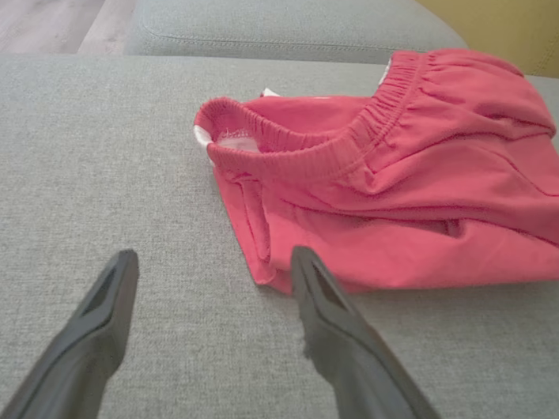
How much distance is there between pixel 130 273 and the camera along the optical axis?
91mm

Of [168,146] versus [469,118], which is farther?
[168,146]

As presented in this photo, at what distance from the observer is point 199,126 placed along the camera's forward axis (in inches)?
8.34

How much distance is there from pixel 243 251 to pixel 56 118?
174 mm

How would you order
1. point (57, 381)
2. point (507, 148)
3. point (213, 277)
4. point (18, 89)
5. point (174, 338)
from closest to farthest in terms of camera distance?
point (57, 381) < point (174, 338) < point (213, 277) < point (507, 148) < point (18, 89)

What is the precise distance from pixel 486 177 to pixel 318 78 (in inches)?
8.34

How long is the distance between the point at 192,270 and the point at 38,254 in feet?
0.25

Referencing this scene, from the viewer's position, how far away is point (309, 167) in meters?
0.18

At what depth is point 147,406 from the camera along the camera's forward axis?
13.4 centimetres

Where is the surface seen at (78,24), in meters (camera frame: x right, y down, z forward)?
(-0.792, -0.744, 1.448)

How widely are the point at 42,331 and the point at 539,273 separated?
0.21m

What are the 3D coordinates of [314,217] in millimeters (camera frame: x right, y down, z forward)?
(17, 4, 202)

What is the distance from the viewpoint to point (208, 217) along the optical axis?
20.3cm

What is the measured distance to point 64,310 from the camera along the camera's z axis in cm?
15.2

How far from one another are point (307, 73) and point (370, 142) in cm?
20.2

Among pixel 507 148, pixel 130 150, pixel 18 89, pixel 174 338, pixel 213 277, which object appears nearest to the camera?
pixel 174 338

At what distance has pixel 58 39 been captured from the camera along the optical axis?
1.31 meters

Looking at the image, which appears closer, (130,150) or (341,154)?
(341,154)

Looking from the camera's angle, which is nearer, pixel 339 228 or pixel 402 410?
pixel 402 410

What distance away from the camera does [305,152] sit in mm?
177

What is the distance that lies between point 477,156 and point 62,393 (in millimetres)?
192

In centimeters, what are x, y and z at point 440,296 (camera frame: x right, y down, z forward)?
(7.4, 4.1, 19.3)

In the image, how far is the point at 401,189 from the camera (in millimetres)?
194
